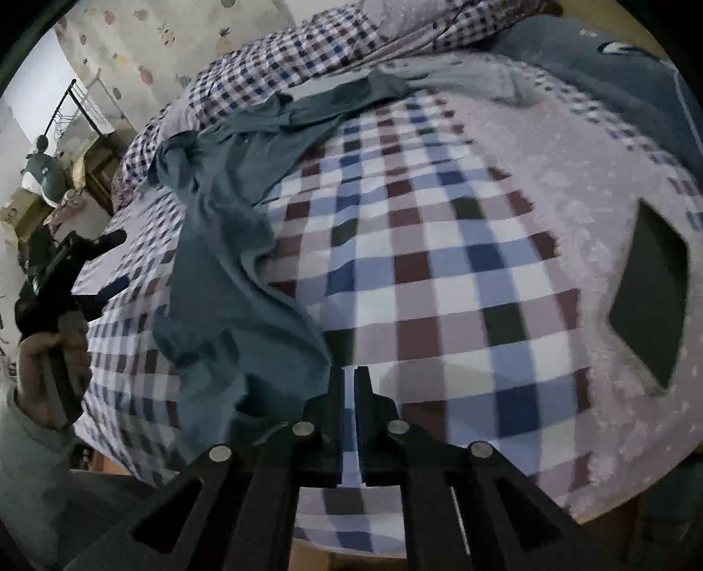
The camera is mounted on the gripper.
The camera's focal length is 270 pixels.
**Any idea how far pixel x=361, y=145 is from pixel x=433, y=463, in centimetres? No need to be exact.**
Estimated: 34 cm.

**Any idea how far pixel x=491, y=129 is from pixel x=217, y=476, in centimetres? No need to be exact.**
Estimated: 39 cm.

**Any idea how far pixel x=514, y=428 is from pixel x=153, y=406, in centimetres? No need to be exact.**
Estimated: 28 cm.

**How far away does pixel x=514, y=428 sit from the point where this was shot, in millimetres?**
Approximately 102 mm.

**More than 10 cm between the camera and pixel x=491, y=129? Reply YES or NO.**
YES.

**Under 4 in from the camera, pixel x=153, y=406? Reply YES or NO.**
NO.

